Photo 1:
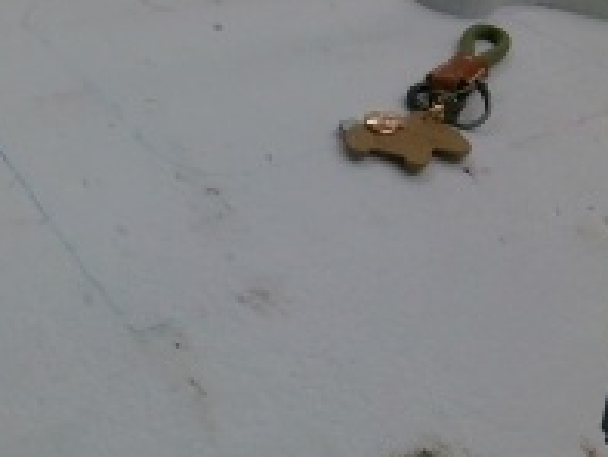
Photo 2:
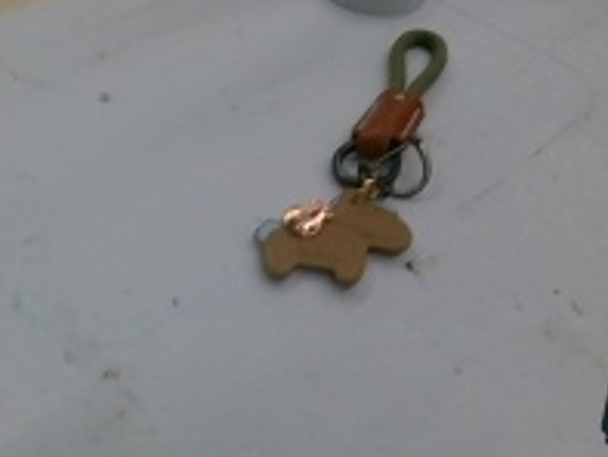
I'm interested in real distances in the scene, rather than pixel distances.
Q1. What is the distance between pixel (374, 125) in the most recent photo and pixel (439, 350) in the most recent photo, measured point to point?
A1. About 4.0 in.

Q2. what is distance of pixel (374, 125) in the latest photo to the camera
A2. The depth is 11.2 in.

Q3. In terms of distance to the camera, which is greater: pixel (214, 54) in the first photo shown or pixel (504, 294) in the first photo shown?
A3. Pixel (214, 54) in the first photo shown is deeper.

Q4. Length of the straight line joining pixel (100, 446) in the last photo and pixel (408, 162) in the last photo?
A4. About 6.8 in apart.

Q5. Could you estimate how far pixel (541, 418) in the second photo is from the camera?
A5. Roughly 8.5 in from the viewpoint.

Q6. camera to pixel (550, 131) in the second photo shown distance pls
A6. Estimated at 12.5 in.

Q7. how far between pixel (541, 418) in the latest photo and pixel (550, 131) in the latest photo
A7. About 5.9 in.

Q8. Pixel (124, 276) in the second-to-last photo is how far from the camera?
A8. About 8.3 in from the camera.

